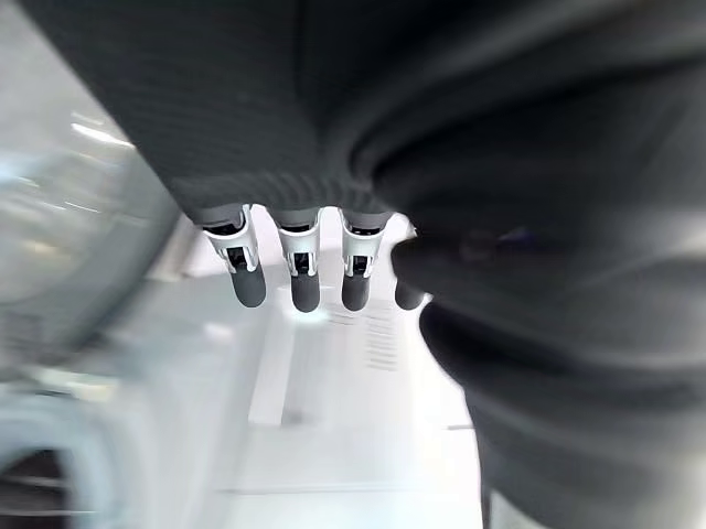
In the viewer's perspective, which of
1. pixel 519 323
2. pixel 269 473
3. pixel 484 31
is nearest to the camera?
pixel 484 31

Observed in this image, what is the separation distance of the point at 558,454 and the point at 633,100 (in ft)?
0.224

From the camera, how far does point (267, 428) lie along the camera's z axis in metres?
0.258

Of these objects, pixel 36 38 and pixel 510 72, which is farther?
pixel 36 38

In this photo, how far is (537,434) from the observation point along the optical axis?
75 millimetres

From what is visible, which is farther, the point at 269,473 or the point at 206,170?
the point at 269,473

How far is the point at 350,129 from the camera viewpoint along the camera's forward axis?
6.4cm

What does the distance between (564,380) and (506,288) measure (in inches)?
0.88

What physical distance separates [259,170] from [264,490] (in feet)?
0.771

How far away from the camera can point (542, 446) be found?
0.076 metres

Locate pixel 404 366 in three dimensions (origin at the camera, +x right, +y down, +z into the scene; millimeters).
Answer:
(32, 62, 261)

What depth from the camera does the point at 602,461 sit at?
0.228 feet

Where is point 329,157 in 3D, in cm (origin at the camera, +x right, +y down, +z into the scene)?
(-0.7, -2.7, 7.4)

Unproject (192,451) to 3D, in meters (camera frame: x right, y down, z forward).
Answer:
(-0.129, 0.128, 0.264)

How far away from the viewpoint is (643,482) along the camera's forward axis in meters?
0.068

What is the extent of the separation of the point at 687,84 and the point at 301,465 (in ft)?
0.865

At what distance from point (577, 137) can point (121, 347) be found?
14.42 inches

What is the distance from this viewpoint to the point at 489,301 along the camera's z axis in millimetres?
68

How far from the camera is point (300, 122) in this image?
0.218 ft

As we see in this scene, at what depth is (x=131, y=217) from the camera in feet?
0.984

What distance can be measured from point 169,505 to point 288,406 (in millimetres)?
109

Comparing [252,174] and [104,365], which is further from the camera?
[104,365]

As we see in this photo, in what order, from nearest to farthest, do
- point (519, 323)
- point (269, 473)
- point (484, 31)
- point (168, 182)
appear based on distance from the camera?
point (484, 31) < point (519, 323) < point (168, 182) < point (269, 473)
